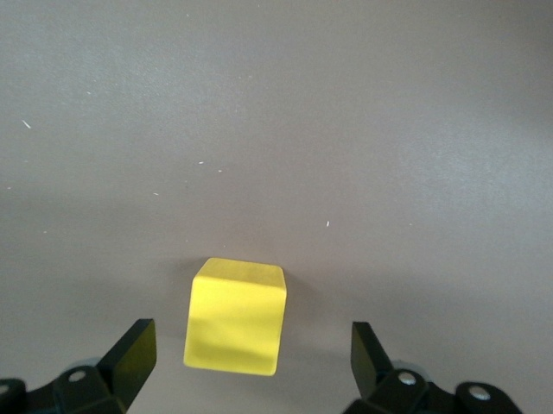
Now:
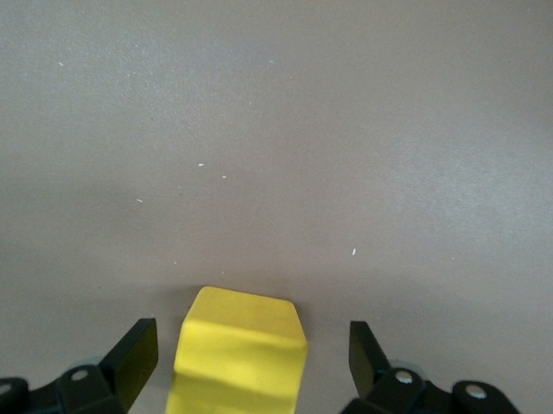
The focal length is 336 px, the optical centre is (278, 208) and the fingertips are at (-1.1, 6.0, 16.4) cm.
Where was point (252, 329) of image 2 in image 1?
[243, 281]
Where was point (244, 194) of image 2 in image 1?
[237, 183]
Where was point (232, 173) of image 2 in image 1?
[225, 168]
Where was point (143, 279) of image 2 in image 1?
[162, 255]
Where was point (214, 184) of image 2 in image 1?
[213, 177]
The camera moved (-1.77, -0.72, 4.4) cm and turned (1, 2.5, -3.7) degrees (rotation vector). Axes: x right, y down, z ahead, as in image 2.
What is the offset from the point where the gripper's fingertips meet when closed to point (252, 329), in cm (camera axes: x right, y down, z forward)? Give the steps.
In image 1: (243, 281)
Lens distortion: small
Without the rotation = (243, 281) rotated by (-1, -2.5, 3.7) degrees = (223, 285)
Disparity in y = 285 - 329 = -44 px
Pixels from centre = 285 - 208 = 77 px
Depth = (focal length · move down - pixels from centre · move ahead) / disparity = (336 · (-0.72) - 77 · 4.4) / (-44) = (-241.92 - 338.8) / (-44) = -580.72 / (-44) = 13.2 cm
Right of the camera = (x - centre x) · depth / focal length = (252 - 278) · 13.2 / 336 = -1.0 cm
Down from the camera = (y - centre y) · depth / focal length = (329 - 208) · 13.2 / 336 = 4.8 cm
From the fingertips = (right, down, depth) - fingertips = (-1.0, 4.8, 13.2) - (-1.1, 6.0, 16.4) = (0.1, -1.2, -3.2) cm
Would closing now pinch that exact spot? maybe
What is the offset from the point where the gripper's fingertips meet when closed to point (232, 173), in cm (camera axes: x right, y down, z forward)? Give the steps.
In image 1: (225, 168)
Lens distortion: small
Without the rotation = (225, 168) rotated by (-1, -2.5, 3.7) degrees = (213, 170)
Disparity in x = 213 - 232 = -19 px
Pixels from centre = 213 - 278 = -65 px
Depth = (focal length · move right - pixels from centre · move ahead) / disparity = (336 · (-1.77) - (-65) · 4.4) / (-19) = (-594.72 - (-286)) / (-19) = -308.72 / (-19) = 16.2 cm
Right of the camera = (x - centre x) · depth / focal length = (232 - 278) · 16.2 / 336 = -2.2 cm
Down from the camera = (y - centre y) · depth / focal length = (173 - 208) · 16.2 / 336 = -1.7 cm
From the fingertips = (right, down, depth) - fingertips = (-2.2, -1.7, 16.2) - (-1.1, 6.0, 16.4) = (-1.1, -7.7, -0.2) cm
Would closing now pinch that exact spot? no
